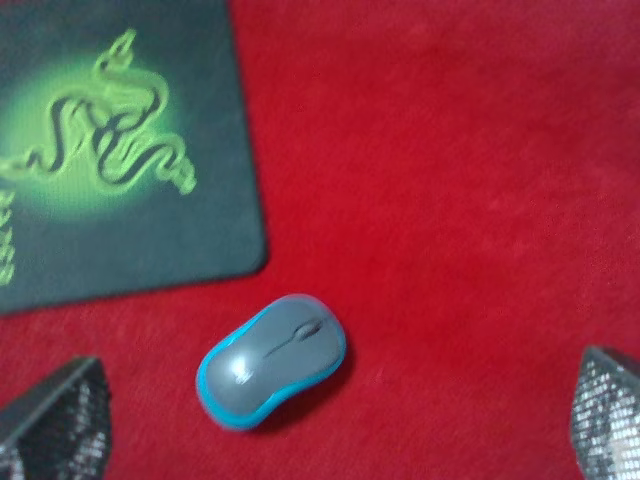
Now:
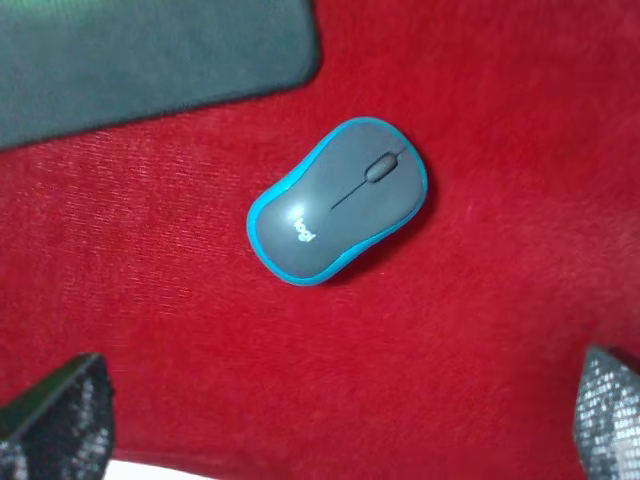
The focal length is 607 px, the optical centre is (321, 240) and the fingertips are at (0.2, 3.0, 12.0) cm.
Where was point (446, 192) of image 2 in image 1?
[361, 358]
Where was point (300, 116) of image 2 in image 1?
[249, 295]
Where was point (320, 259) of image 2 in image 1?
[254, 400]
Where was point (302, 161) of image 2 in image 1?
[245, 323]
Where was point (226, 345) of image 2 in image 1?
out of view
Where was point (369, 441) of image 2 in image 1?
out of view
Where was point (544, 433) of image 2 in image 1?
out of view
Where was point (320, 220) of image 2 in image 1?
[255, 366]
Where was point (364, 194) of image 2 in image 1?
[293, 347]
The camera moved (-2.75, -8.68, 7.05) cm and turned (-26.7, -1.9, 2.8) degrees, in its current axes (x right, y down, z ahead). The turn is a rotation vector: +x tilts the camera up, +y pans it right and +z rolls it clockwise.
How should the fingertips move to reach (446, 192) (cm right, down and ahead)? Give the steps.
Match in image 1: (361, 358)
Lens distortion: small
Without the rotation = (361, 358) rotated by (26.7, 1.9, -2.8) degrees = (381, 67)
Disparity in y = 67 − 192 = -125 px
Pixels from centre = 67 − 240 = -173 px
Depth = (focal length × move down − pixels from centre × move ahead) ÷ disparity = (607 × (-8.68) − (-173) × 7.05) ÷ (-125) = (-5268.76 − (-1219.65)) ÷ (-125) = -4049.11 ÷ (-125) = 32.4 cm
Right of the camera = (x − centre x) × depth ÷ focal length = (446 − 321) × 32.4 ÷ 607 = 6.7 cm
Down from the camera = (y − centre y) × depth ÷ focal length = (192 − 240) × 32.4 ÷ 607 = -2.6 cm
From the fingertips = (right, down, depth) − fingertips = (6.7, -2.6, 32.4) − (0.2, 3.0, 12.0) = (6.5, -5.6, 20.4) cm
Between the fingers? no
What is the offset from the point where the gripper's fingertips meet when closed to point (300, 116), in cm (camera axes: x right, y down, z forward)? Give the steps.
Match in image 1: (249, 295)
Lens distortion: small
Without the rotation = (249, 295) rotated by (26.7, 1.9, -2.8) degrees = (261, 4)
Disparity in y = 4 − 116 = -112 px
Pixels from centre = 4 − 240 = -236 px
Depth = (focal length × move down − pixels from centre × move ahead) ÷ disparity = (607 × (-8.68) − (-236) × 7.05) ÷ (-112) = (-5268.76 − (-1663.8)) ÷ (-112) = -3604.96 ÷ (-112) = 32.2 cm
Right of the camera = (x − centre x) × depth ÷ focal length = (300 − 321) × 32.2 ÷ 607 = -1.1 cm
Down from the camera = (y − centre y) × depth ÷ focal length = (116 − 240) × 32.2 ÷ 607 = -6.6 cm
From the fingertips = (right, down, depth) − fingertips = (-1.1, -6.6, 32.2) − (0.2, 3.0, 12.0) = (-1.3, -9.6, 20.2) cm
Between the fingers? no
